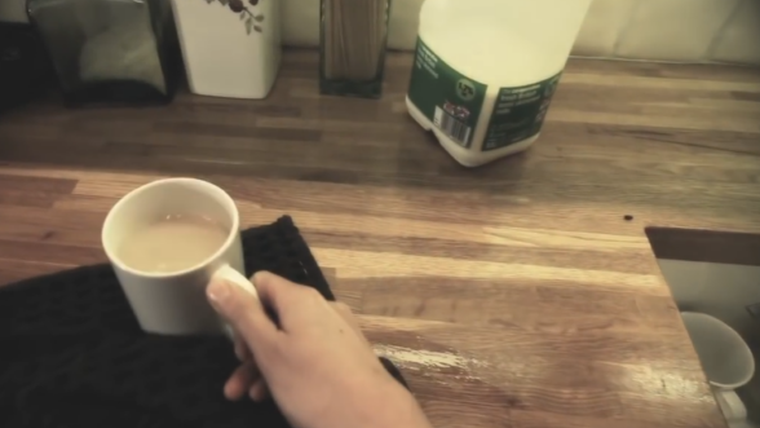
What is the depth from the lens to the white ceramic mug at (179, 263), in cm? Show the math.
Edges: (179, 177), (179, 334)
Actual size across the view ≈ 11.4 cm
Size in pixels = 334 - 177 = 157 px
Focal length ≈ 610 px
Distance from the camera = focal length * actual size / size in pixels = 610 * 11.4 / 157 = 44.3 cm
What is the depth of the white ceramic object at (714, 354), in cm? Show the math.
Edges: (702, 313), (734, 388)
Actual size across the view ≈ 10.9 cm
Size in pixels = sqrt((734 - 702)^2 + (388 - 313)^2) = 82 px
Distance from the camera = focal length * actual size / size in pixels = 610 * 10.9 / 82 = 81.1 cm
